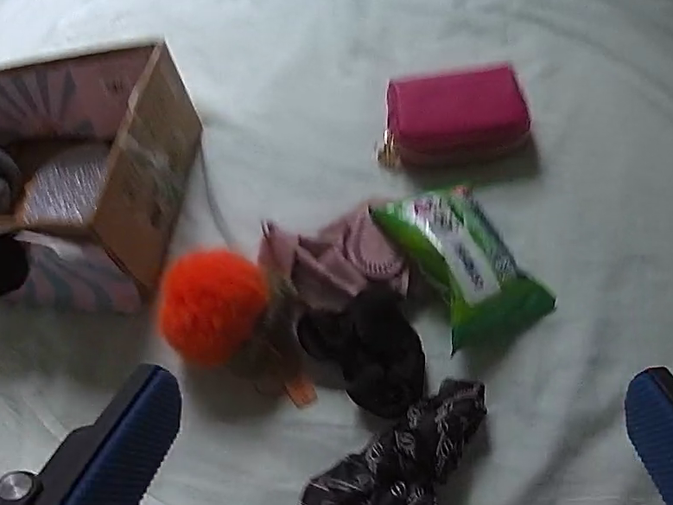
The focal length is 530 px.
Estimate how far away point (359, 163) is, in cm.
39.5
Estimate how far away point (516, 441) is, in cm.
27.2
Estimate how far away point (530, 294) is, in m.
0.30
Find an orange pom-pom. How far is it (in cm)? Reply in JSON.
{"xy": [212, 304], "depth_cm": 27.5}
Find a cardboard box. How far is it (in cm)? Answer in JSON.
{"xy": [83, 101], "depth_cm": 39.0}
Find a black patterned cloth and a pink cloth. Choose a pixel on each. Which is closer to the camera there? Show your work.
Black patterned cloth: pixel (376, 500), depth ≈ 23.4 cm
Pink cloth: pixel (337, 261), depth ≈ 32.1 cm
Comparison: 23.4 < 32.1
Closer: black patterned cloth
